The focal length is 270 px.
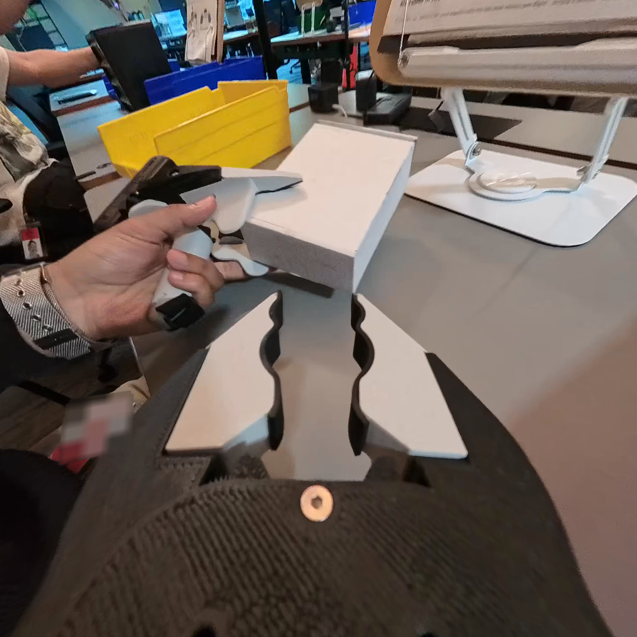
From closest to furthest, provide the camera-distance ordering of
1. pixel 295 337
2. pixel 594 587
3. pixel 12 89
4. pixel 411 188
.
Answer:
1. pixel 594 587
2. pixel 295 337
3. pixel 411 188
4. pixel 12 89

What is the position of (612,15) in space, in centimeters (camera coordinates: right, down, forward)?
(18.6, -19.2, 16.9)

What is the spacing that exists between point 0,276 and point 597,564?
1.249 ft

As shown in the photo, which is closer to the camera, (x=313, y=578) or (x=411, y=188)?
(x=313, y=578)

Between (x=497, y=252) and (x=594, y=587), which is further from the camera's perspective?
(x=497, y=252)

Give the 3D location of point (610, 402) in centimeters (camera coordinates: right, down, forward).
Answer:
(18.7, 5.4, 17.1)

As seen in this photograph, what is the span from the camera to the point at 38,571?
17.2 cm

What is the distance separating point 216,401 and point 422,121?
0.671 metres

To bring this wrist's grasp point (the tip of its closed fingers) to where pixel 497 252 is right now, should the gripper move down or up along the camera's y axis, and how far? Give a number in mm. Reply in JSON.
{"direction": "up", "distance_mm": 53}

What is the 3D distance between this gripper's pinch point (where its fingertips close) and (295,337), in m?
0.097

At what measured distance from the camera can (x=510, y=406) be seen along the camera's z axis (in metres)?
0.178

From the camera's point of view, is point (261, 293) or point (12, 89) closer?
point (261, 293)

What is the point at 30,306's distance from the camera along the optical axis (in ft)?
0.605

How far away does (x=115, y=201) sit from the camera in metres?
0.253

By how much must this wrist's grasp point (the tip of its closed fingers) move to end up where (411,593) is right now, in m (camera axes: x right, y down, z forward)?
(0.014, 0.055, -0.113)

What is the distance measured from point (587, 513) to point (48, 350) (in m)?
0.356

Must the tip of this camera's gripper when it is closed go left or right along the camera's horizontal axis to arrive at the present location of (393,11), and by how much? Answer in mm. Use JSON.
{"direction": "right", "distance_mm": 75}

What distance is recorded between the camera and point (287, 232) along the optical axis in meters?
0.200

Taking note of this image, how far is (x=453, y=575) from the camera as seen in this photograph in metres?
0.042

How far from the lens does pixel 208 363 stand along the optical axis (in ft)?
0.285

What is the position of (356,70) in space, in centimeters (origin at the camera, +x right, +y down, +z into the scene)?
(28.3, -186.4, 200.9)

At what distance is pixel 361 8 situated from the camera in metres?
1.865

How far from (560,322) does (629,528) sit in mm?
133

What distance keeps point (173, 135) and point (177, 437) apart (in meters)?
0.463

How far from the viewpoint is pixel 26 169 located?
0.857m

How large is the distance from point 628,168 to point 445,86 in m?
0.280

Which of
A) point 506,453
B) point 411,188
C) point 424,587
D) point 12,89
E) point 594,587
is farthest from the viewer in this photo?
point 12,89
